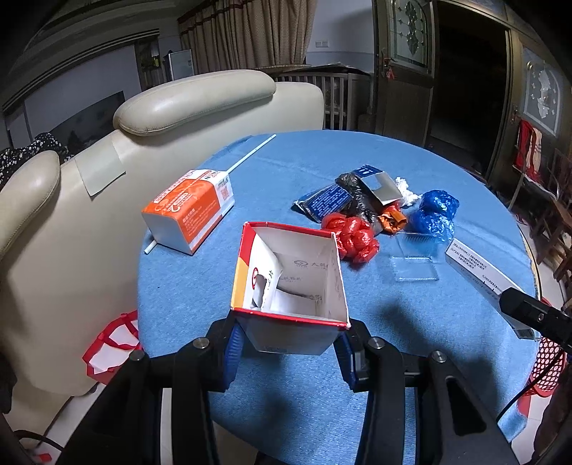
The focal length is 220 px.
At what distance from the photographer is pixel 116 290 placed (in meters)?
0.484

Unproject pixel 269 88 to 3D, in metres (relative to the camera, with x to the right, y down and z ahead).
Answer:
(-0.052, -0.529, 0.597)

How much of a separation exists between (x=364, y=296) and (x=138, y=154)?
54.6 centimetres

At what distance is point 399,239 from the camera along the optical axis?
0.987 feet

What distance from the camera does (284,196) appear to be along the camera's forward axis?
0.393 meters

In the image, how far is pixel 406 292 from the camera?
0.235m

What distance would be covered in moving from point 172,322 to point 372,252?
0.255 metres

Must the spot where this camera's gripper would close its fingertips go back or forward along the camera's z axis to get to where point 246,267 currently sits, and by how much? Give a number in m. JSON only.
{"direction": "back", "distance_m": 0.032}

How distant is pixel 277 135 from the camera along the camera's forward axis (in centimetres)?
67.7

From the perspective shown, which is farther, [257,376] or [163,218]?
[163,218]

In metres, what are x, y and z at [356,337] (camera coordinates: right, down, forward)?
(0.030, 0.038, 0.083)

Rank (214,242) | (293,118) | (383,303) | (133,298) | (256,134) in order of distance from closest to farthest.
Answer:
(383,303)
(214,242)
(133,298)
(256,134)
(293,118)

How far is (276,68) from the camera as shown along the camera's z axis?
174.3cm

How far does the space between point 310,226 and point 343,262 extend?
83 mm

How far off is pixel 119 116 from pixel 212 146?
290 mm

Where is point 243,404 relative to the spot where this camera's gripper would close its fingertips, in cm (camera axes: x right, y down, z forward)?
(-3.7, 11.0, 3.0)

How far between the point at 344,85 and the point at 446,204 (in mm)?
1936

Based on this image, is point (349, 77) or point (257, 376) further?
point (349, 77)

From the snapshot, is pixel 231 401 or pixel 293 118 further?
pixel 293 118

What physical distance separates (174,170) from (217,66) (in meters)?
3.724

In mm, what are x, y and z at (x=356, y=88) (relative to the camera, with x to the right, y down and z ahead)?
(676, -1488, 1611)

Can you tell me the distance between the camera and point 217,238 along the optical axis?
0.324 meters

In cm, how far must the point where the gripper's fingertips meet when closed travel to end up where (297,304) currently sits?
1.2

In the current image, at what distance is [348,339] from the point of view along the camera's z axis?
8.2cm

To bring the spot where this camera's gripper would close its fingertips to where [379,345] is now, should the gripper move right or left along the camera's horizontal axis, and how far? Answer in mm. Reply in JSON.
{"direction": "right", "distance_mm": 37}

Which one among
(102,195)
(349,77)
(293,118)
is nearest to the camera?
(102,195)

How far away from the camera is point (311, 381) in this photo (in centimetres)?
17.6
